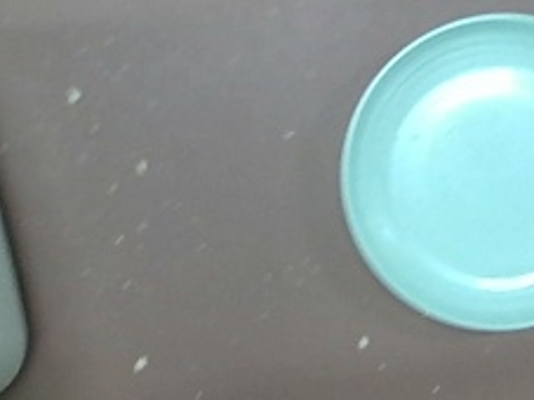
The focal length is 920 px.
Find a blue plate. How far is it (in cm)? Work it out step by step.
Pixel: (502, 151)
Edge pixels: (501, 15), (501, 328)
Apparent size = 328 - 15 = 313 px
Real size: about 19.8 cm
Distance from the camera = focal length * real size / apparent size = 920 * 19.8 / 313 = 58.2 cm
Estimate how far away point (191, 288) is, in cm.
60.9
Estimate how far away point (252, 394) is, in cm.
61.4
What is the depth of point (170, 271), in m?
0.609
